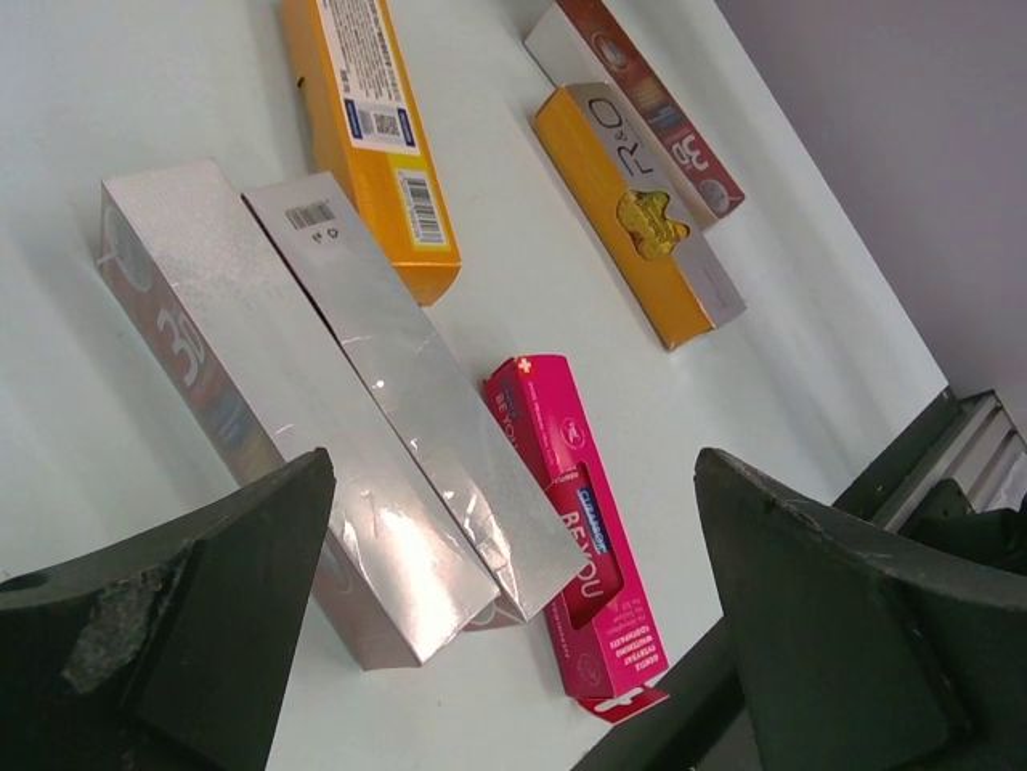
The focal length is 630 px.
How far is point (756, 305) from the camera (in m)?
0.503
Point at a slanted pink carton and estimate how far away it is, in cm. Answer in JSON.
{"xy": [607, 646], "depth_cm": 27.3}
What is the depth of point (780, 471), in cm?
43.9
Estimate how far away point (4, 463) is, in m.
0.211
